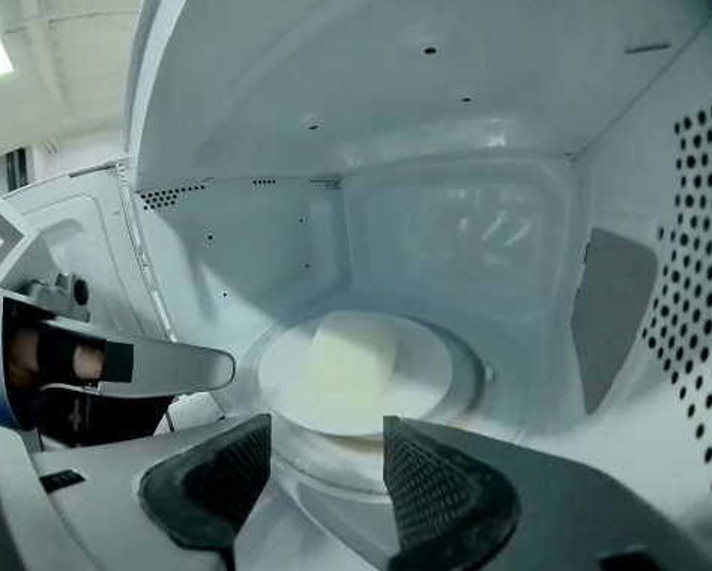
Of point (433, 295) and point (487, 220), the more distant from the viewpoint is point (433, 295).
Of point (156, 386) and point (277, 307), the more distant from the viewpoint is point (277, 307).
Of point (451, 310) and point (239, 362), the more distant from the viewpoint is point (451, 310).
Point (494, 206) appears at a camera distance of 20.7 centimetres.
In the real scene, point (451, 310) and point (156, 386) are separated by 28.0 centimetres, point to point.
